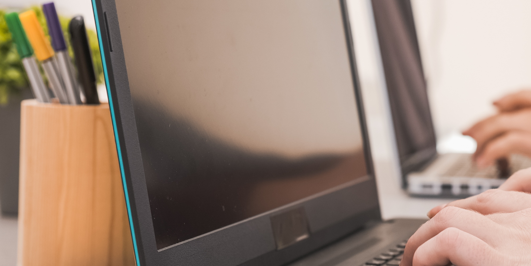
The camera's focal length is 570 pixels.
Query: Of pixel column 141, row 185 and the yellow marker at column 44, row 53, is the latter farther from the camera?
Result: yes
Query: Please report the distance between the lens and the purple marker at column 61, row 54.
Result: ~476 mm
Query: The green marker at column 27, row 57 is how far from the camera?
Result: ~485 mm
